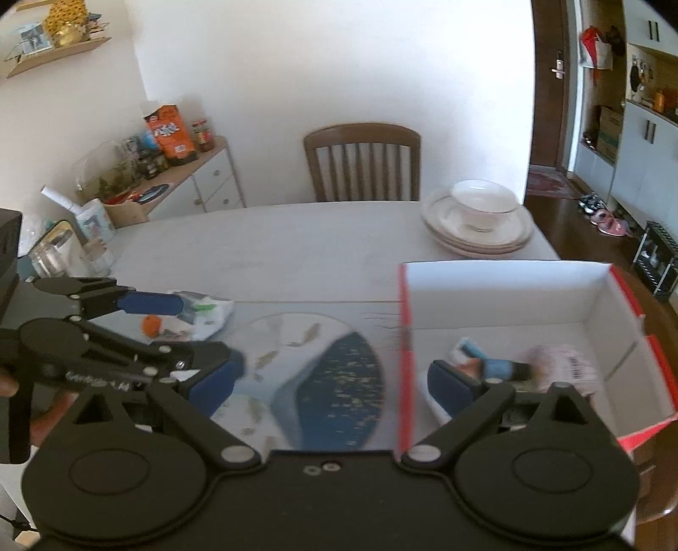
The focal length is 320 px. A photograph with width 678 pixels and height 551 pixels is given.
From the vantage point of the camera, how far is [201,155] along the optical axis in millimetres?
1120

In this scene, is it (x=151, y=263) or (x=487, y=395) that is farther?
(x=151, y=263)

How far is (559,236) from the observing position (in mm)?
1650

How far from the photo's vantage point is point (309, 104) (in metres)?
1.06

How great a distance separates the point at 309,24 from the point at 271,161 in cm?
60.9

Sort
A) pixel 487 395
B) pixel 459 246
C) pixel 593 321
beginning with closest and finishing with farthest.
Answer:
1. pixel 487 395
2. pixel 593 321
3. pixel 459 246

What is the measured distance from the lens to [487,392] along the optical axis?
85 mm

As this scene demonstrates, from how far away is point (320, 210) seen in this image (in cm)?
65.3

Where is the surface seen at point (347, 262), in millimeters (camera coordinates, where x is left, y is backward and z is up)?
(-23, -509, 43)

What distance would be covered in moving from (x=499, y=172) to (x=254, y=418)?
128.2cm

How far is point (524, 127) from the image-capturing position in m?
0.96

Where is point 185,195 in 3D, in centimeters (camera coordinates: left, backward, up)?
(50.9, -96.6, 32.1)

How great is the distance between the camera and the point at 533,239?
488 mm

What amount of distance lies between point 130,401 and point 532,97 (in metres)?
1.37

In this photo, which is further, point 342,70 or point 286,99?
point 286,99

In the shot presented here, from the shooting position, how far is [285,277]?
1.653ft

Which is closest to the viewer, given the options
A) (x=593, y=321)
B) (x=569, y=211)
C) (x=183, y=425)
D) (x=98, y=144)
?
(x=183, y=425)

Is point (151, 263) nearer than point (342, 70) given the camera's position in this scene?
Yes

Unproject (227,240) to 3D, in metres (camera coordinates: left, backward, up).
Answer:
(0.217, -0.619, 0.100)

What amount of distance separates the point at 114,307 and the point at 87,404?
0.17 m

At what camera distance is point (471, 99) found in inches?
37.00

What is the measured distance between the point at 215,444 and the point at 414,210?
0.61m

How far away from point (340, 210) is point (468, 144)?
788mm
